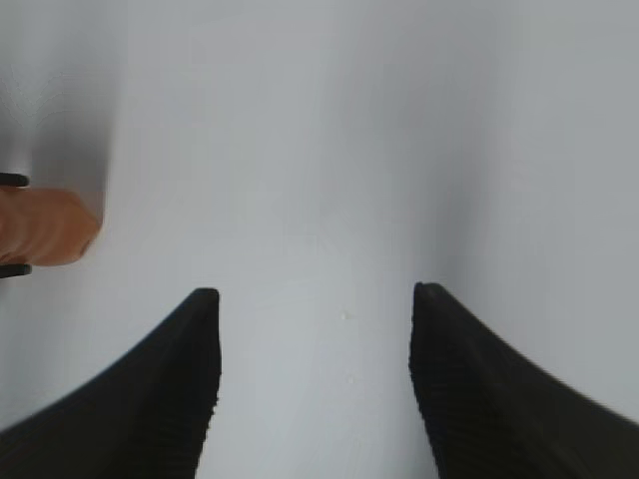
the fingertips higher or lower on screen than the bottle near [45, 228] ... lower
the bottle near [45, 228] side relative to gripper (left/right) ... left
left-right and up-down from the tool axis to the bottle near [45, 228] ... 19.0 cm left and 7.7 cm down
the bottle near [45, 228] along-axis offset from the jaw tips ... 22.4 cm
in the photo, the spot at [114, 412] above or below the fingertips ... below
